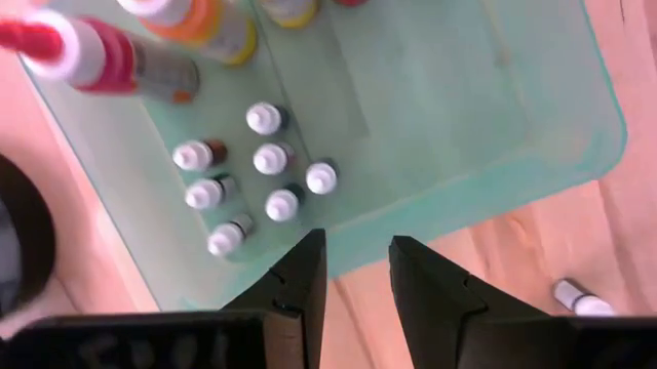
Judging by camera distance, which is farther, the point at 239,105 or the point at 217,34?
the point at 239,105

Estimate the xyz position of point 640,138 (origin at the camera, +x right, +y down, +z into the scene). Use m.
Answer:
(0.199, -0.031, 0.212)

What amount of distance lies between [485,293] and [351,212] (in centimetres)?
17.0

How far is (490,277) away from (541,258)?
0.04m

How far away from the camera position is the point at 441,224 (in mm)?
232

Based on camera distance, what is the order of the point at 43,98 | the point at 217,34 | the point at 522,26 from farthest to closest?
the point at 43,98, the point at 522,26, the point at 217,34

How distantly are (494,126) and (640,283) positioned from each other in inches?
5.95

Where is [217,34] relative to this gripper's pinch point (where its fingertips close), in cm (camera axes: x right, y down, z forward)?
(-6.8, -9.7, 5.8)

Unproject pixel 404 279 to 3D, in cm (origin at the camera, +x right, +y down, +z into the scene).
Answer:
(2.0, 2.4, 8.8)

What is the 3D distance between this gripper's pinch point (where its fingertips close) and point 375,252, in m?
0.14

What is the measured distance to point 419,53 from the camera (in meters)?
0.21

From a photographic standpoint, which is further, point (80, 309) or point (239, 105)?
point (80, 309)

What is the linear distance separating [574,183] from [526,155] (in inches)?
1.50

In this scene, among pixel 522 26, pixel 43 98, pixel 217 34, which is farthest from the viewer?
pixel 43 98

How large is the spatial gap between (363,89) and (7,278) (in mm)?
294

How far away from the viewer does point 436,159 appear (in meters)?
0.22

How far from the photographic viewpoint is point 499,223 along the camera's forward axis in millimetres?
228

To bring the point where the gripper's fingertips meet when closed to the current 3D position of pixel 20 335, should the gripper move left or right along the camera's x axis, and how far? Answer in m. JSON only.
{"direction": "left", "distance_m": 0.043}

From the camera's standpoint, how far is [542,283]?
0.765 ft

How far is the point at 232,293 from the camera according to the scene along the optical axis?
0.837 feet

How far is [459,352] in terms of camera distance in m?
0.06

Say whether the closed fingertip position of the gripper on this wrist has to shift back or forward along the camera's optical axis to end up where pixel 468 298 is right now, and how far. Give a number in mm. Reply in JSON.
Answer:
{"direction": "back", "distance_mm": 45}

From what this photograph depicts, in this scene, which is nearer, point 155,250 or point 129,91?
point 129,91

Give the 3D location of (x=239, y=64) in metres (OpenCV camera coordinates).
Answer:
(-0.062, -0.084, 0.224)

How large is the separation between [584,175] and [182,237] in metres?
0.29

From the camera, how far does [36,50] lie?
0.417ft

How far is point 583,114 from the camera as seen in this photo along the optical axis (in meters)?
0.21
